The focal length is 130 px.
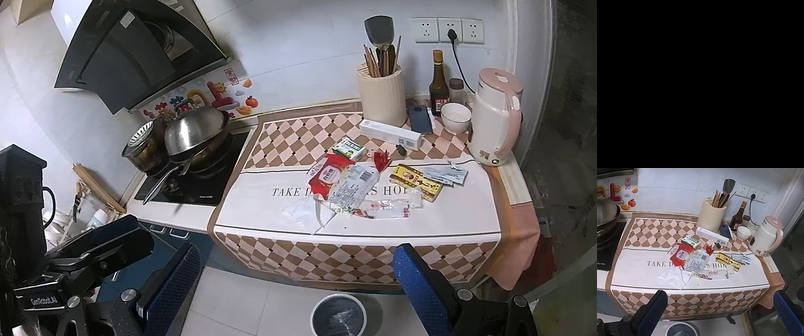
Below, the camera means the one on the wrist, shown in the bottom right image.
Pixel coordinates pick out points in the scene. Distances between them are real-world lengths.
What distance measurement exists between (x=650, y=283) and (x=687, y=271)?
0.197 meters

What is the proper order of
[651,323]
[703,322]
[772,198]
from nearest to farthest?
[651,323]
[772,198]
[703,322]

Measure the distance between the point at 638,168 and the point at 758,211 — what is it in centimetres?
95.6

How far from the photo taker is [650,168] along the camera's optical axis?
62.4cm

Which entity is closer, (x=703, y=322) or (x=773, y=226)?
(x=773, y=226)

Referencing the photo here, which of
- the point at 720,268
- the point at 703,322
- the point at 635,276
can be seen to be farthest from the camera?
the point at 703,322

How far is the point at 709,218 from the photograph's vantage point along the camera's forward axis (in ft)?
2.562

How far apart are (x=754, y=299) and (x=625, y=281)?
29.51 inches

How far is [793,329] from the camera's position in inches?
2.48

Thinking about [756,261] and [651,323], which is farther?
[756,261]

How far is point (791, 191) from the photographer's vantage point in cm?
65.2

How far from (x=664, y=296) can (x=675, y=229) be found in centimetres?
75.4

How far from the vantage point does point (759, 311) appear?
1155 millimetres

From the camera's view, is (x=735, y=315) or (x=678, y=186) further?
(x=735, y=315)

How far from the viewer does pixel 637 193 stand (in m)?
0.737

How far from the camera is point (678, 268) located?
0.636 meters

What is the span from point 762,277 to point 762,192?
623 millimetres

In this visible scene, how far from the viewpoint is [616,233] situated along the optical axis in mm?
700

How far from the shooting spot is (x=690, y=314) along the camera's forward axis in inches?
29.08

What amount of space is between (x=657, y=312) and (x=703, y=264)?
581 millimetres

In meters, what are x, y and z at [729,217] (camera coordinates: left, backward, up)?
(-0.226, -0.971, 0.271)

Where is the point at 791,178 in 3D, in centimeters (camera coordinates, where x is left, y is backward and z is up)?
(-64.2, -65.1, 55.5)

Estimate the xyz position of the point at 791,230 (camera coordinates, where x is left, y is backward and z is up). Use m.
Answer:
(-0.660, -0.760, 0.164)
